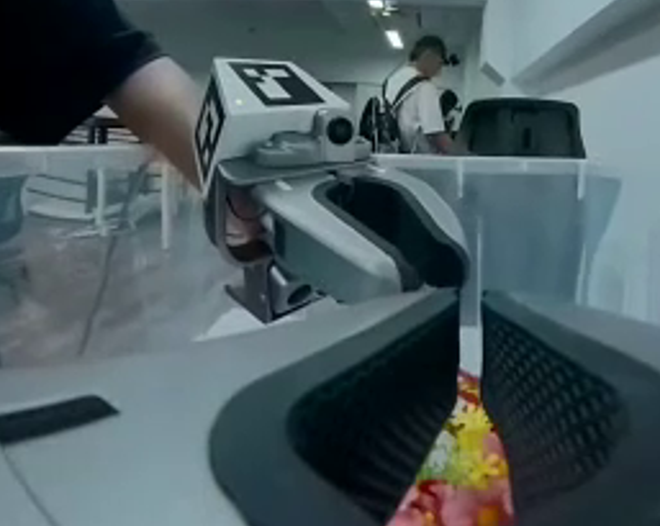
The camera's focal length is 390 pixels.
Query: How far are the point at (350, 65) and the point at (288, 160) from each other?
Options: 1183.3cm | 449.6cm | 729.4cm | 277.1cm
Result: 449.6cm
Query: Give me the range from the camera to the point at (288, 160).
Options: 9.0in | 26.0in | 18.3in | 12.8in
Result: 9.0in
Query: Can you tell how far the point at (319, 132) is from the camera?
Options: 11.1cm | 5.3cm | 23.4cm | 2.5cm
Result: 23.4cm
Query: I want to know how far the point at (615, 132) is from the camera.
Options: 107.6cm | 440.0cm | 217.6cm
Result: 107.6cm
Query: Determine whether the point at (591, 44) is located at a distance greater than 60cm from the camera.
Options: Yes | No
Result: Yes
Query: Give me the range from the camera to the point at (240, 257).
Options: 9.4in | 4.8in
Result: 9.4in
